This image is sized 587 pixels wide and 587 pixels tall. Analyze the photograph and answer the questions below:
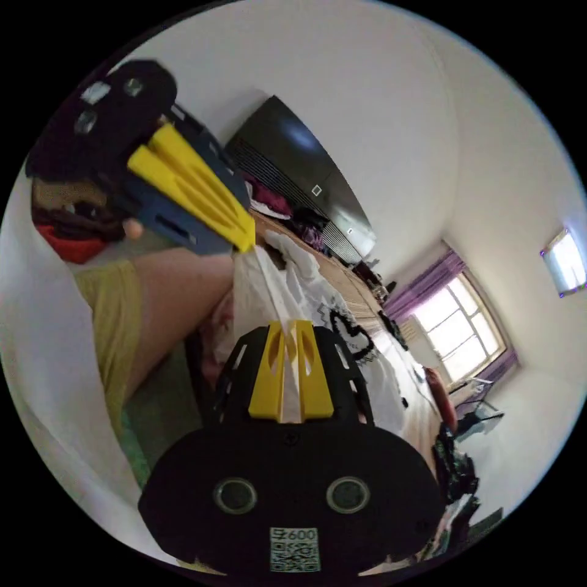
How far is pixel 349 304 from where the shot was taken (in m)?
1.283

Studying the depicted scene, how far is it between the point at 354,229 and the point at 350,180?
38.78 inches

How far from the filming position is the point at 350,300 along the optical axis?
1420 mm

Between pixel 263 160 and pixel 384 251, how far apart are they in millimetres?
3798

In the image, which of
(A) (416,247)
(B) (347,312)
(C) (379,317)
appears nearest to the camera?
(B) (347,312)

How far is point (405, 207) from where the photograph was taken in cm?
291.4

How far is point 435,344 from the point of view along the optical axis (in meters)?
5.376

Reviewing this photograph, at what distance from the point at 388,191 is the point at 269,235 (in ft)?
9.352

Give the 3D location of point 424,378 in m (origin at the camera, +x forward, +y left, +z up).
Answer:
(1.871, -1.804, -1.061)

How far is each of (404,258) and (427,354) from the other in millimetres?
3807

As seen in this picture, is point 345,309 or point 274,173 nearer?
point 345,309

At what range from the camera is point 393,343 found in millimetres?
1793

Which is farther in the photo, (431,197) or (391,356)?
(431,197)

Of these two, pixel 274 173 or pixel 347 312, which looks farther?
pixel 274 173

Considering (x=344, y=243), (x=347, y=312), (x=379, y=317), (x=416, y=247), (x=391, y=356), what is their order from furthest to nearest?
(x=416, y=247), (x=344, y=243), (x=379, y=317), (x=391, y=356), (x=347, y=312)

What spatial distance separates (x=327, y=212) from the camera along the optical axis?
2.307 m

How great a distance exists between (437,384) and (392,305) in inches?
194.45

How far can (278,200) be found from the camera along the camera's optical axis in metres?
1.292

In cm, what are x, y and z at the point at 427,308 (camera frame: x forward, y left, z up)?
(573.4, -530.8, -28.4)

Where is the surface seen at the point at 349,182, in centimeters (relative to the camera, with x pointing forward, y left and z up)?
(205.7, -79.0, 168.1)

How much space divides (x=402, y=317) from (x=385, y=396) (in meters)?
6.612

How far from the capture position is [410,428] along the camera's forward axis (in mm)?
737

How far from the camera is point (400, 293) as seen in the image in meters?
6.114
